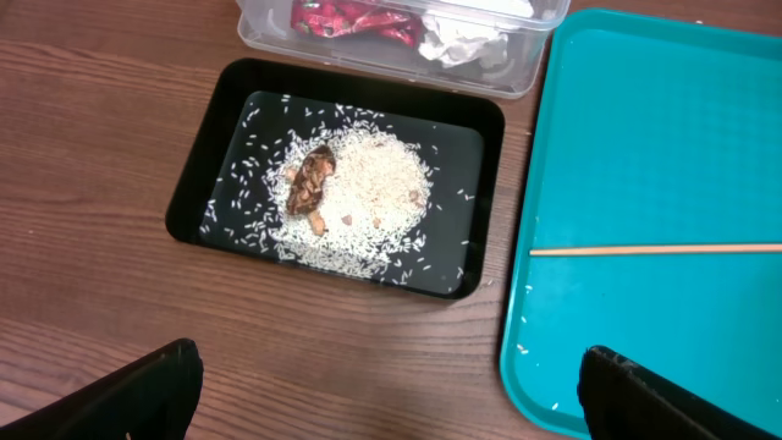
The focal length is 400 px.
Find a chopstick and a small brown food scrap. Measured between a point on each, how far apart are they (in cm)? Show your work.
Chopstick: at (731, 251), depth ~ 35.0 cm
Small brown food scrap: at (319, 165), depth ~ 36.7 cm
Gap in the image plane ~ 37.8 cm
Depth gap = 36.7 - 35.0 = 1.7 cm
Distance = sqrt(gap in the image plane**2 + depth gap**2) = sqrt(37.8**2 + 1.7**2) = 37.8 cm
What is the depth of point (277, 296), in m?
0.352
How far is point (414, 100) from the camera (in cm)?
37.8
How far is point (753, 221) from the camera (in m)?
0.357
